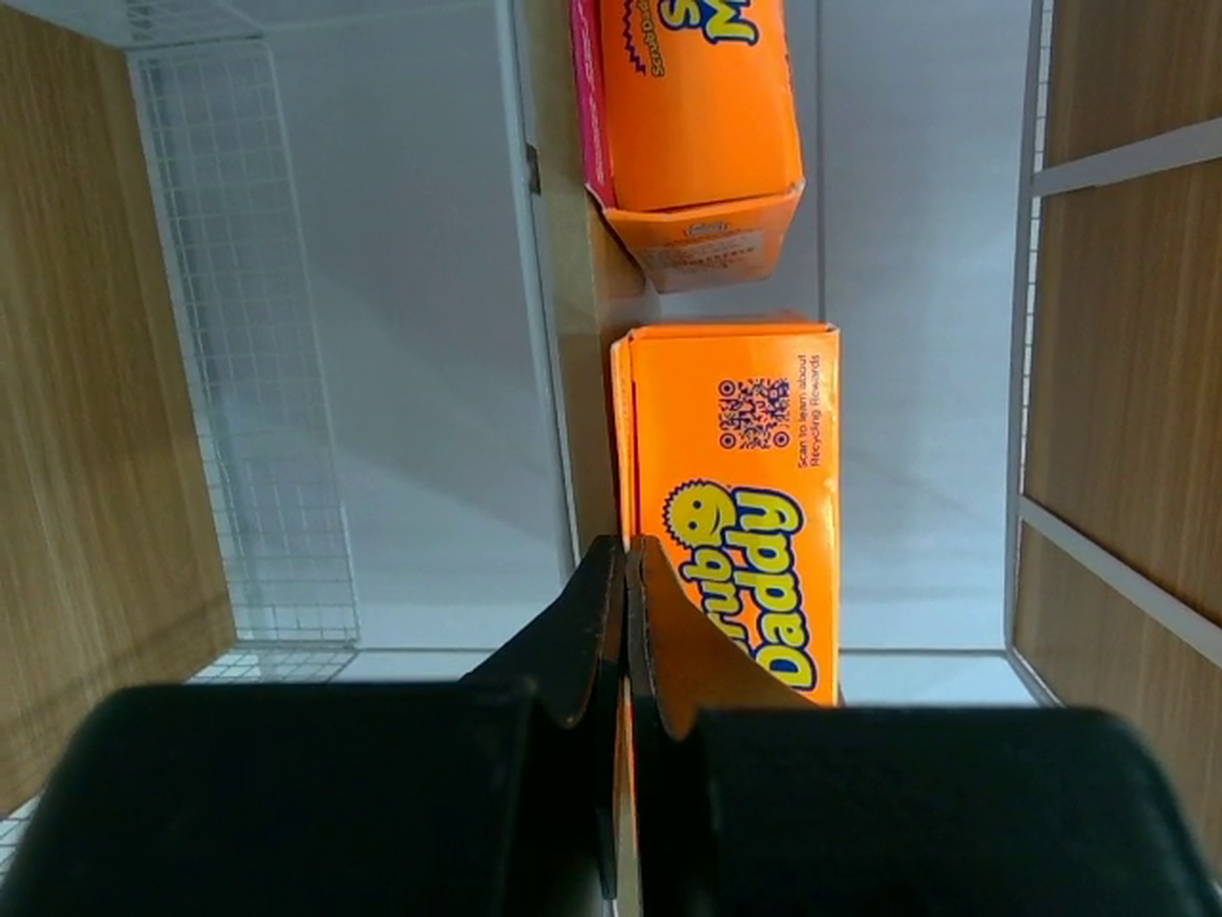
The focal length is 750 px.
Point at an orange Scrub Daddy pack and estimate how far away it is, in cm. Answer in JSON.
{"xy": [728, 409], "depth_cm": 13.9}
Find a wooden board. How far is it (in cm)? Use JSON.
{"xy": [111, 577], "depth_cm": 32.0}
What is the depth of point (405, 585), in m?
0.439
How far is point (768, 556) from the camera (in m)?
0.144
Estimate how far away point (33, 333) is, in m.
0.285
